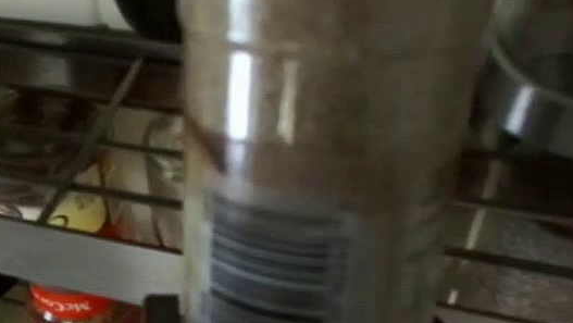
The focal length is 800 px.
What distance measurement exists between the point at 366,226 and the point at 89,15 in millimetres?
168

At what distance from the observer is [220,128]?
118 millimetres

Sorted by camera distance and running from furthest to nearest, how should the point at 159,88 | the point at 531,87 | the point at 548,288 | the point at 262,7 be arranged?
the point at 159,88 > the point at 548,288 > the point at 531,87 > the point at 262,7

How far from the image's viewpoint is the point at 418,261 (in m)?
0.128

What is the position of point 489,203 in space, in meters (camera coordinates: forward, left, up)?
(0.214, -0.050, -0.011)

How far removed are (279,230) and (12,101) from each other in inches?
6.25

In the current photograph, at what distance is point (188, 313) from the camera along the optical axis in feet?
0.444

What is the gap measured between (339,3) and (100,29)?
0.170 m

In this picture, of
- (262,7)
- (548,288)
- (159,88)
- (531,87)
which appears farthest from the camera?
(159,88)

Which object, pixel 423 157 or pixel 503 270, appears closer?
pixel 423 157

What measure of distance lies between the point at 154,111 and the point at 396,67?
0.142 meters

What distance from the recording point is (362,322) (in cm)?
12.6

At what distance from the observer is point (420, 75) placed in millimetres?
112

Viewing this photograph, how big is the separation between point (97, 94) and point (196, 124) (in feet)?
0.446

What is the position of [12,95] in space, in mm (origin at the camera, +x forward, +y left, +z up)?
(250, 88, 22)

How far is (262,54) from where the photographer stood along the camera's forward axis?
11.0cm

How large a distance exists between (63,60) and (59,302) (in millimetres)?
86

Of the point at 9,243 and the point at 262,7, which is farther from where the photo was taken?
the point at 9,243

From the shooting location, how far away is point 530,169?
0.736ft

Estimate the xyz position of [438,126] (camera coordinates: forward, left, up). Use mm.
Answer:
(118, -21, 5)

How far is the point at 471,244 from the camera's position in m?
0.212

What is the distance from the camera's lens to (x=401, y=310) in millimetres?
129

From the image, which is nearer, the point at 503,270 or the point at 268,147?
the point at 268,147
